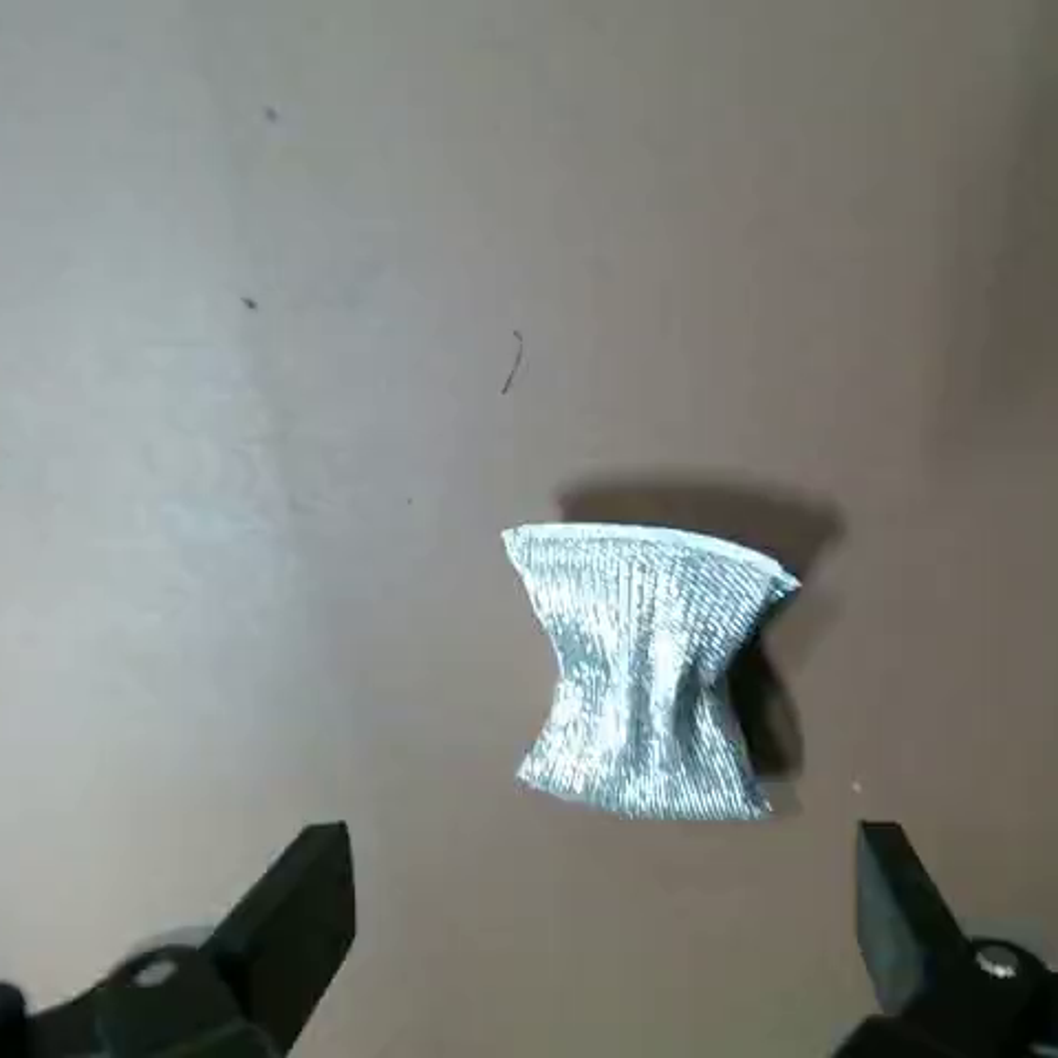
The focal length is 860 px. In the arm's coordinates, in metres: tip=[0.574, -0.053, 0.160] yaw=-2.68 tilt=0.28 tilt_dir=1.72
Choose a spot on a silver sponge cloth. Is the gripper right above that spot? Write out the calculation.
Silver sponge cloth: at (646, 611)
Spot straight below the gripper: (670, 539)
Gap right in the picture ≈ -0.008 m
Gap up in the picture ≈ -0.028 m
Picture right, in the arm's axes = (cos(yaw), sin(yaw)) = (cos(-2.68), sin(-2.68)) = (-0.895, -0.445)
Picture up, in the arm's axes = (-sin(yaw), cos(yaw)) = (0.445, -0.895)
Move = gap right × picture right + gap up × picture up = -0.008 × (-0.895, -0.445) + (-0.028) × (0.445, -0.895) = (-0.005, 0.029) m
New position = tip + move = (0.574, -0.053) + (-0.005, 0.029) = (0.569, -0.024) m
Length of the move = √((-0.005)² + 0.029²) = 0.029 m
Lined up (within 0.02 m)? 0.029 ≥ 0.02, so no
